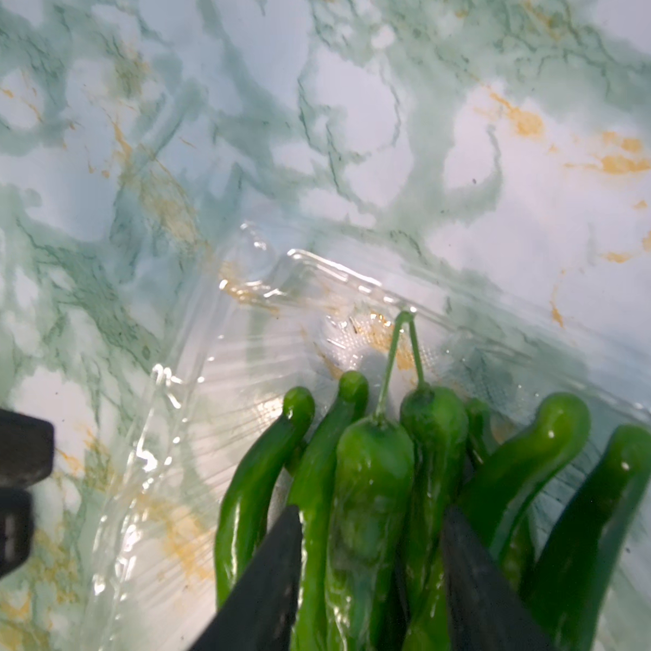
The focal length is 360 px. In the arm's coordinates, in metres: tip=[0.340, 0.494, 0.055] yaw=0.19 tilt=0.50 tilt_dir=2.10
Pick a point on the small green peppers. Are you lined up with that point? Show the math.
Small green peppers: pixel (370, 484)
Where the gripper would land: (359, 527)
Gap right in the image: about 0.003 m
Gap up in the image: about 0.012 m
Image right, in the arm's axes = (cos(yaw), sin(yaw)) = (cos(0.19), sin(0.19)) = (0.982, 0.189)
Image up, in the arm's axes = (-sin(yaw), cos(yaw)) = (-0.189, 0.982)
Move = gap right * image right + gap up * image up = 0.003 * (0.982, 0.189) + 0.012 * (-0.189, 0.982) = (0.001, 0.012) m
Target = tip + move = (0.340, 0.494) + (0.001, 0.012) = (0.341, 0.506) m
Length of the move = sqrt(0.001^2 + 0.012^2) = 0.012 m
Lined up (within 0.02 m)? 0.012 < 0.02, so yes
